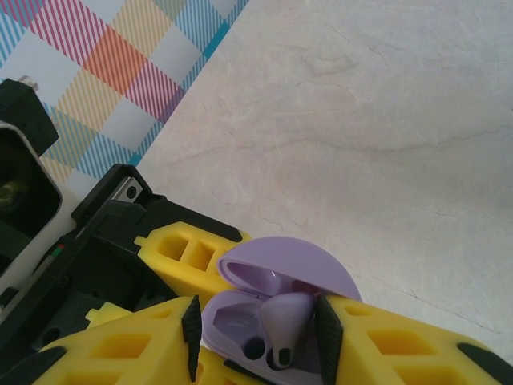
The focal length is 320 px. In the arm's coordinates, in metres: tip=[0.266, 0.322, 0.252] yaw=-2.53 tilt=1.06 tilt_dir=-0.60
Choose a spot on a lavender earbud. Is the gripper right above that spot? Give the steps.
Lavender earbud: at (284, 317)
Going straight down, the gripper lands at: (260, 313)
Offset right in the image ≈ 0.008 m
Offset up in the image ≈ -0.002 m
Image right, in the arm's axes = (cos(yaw), sin(yaw)) = (cos(-2.53), sin(-2.53)) = (-0.819, -0.574)
Image up, in the arm's axes = (-sin(yaw), cos(yaw)) = (0.574, -0.819)
Move = offset right · image right + offset up · image up = 0.008 · (-0.819, -0.574) + (-0.002) · (0.574, -0.819) = (-0.008, -0.003) m
Goal = tip + move = (0.266, 0.322) + (-0.008, -0.003) = (0.258, 0.319) m
Length of the move = √((-0.008)² + (-0.003)²) = 0.009 m
Lined up (within 0.02 m)? 0.009 < 0.02, so yes
